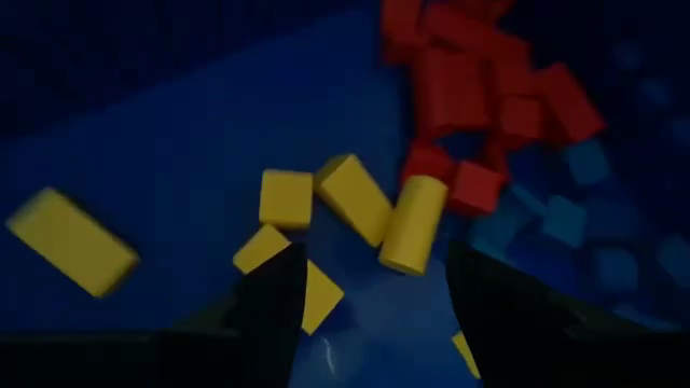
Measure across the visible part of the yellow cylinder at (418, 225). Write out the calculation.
Real size ~ 2.9 cm
Opposite edges: (392, 217), (435, 230)
Apparent size = sqrt((435 - 392)**2 + (230 - 217)**2) = 45 px
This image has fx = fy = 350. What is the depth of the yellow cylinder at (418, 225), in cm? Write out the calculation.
Distance = focal length * real size / apparent size = 350 * 2.9 / 45 = 22.6 cm
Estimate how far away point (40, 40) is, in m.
0.161
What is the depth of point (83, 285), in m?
0.190
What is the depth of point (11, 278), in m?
0.196
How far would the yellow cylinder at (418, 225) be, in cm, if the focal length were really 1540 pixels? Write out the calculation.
Distance = focal length * real size / apparent size = 1540 * 2.9 / 45 = 99.2 cm
